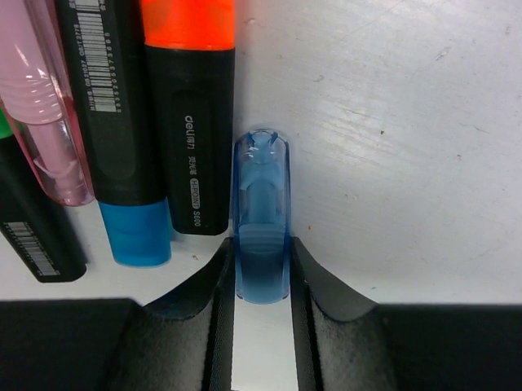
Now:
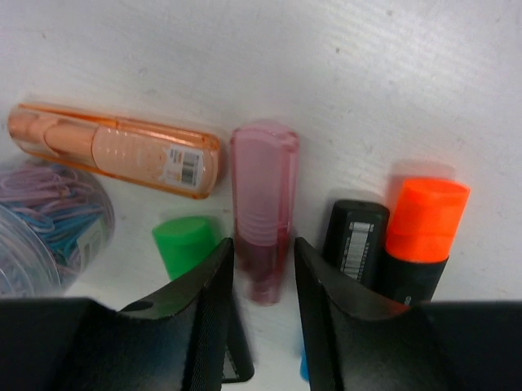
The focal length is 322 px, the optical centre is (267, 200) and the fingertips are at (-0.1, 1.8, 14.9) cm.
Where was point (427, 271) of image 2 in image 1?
[202, 69]
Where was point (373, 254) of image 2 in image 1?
[120, 50]
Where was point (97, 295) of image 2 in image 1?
out of view
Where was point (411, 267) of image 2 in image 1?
[175, 61]
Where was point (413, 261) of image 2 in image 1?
[174, 47]
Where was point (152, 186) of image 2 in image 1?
out of view
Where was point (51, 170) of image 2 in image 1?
out of view
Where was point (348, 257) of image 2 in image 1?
[89, 61]
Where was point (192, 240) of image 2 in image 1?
out of view
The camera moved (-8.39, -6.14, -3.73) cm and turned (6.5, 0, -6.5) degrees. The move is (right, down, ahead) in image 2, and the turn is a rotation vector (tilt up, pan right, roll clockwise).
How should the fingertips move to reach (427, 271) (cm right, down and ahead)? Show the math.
Match in image 1: (202, 69)
Lens distortion: small
Corrected for the turn = (202, 69) rotated by (-6.5, 0, 6.5) degrees = (217, 104)
Disparity in x = 217 - 427 = -210 px
Pixels from centre = 217 - 267 = -50 px
Depth = (focal length * move right - pixels from centre * move ahead) / disparity = (322 * (-8.39) - (-50) * (-3.73)) / (-210) = (-2701.58 - 186.5) / (-210) = -2888.08 / (-210) = 13.8 cm
Right of the camera = (x - centre x) * depth / focal length = (427 - 267) * 13.8 / 322 = 6.9 cm
Down from the camera = (y - centre y) * depth / focal length = (271 - 200) * 13.8 / 322 = 3.0 cm
From the fingertips = (right, down, depth) - fingertips = (6.9, 3.0, 13.8) - (-0.1, 1.8, 14.9) = (7.0, 1.2, -1.1) cm
Would closing now pinch that exact spot? no
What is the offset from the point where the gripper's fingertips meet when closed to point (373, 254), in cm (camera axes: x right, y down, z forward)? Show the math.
Match in image 1: (120, 50)
Lens distortion: small
Corrected for the turn = (120, 50) rotated by (-6.5, 0, 6.5) degrees = (142, 78)
Disparity in x = 142 - 373 = -231 px
Pixels from centre = 142 - 267 = -125 px
Depth = (focal length * move right - pixels from centre * move ahead) / disparity = (322 * (-8.39) - (-125) * (-3.73)) / (-231) = (-2701.58 - 466.25) / (-231) = -3167.83 / (-231) = 13.7 cm
Right of the camera = (x - centre x) * depth / focal length = (373 - 267) * 13.7 / 322 = 4.5 cm
Down from the camera = (y - centre y) * depth / focal length = (254 - 200) * 13.7 / 322 = 2.3 cm
From the fingertips = (right, down, depth) - fingertips = (4.5, 2.3, 13.7) - (-0.1, 1.8, 14.9) = (4.6, 0.5, -1.2) cm
Would closing now pinch that exact spot? maybe
